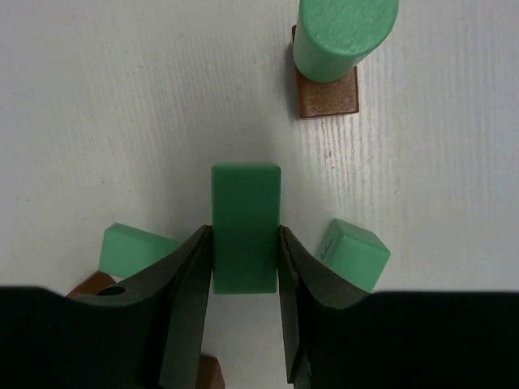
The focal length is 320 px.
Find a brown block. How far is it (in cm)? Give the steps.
Pixel: (336, 97)
Edges: (297, 93), (357, 88)
Size in pixels = √((357 - 297)² + (93 - 88)²) = 60 px
Physical size ≈ 2.9 cm
Distance = focal length · physical size / size in pixels = 320 · 2.9 / 60 = 15.5 cm
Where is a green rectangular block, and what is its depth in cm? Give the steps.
Pixel: (246, 188)
Edges: (244, 294), (246, 164)
Size in pixels = √((246 - 244)² + (294 - 164)²) = 130 px
Physical size ≈ 5.9 cm
Distance = focal length · physical size / size in pixels = 320 · 5.9 / 130 = 14.5 cm
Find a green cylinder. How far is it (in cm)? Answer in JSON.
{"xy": [337, 32], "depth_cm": 9.4}
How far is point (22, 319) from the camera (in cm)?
3.3
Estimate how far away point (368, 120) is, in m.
0.184
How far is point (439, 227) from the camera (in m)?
0.194
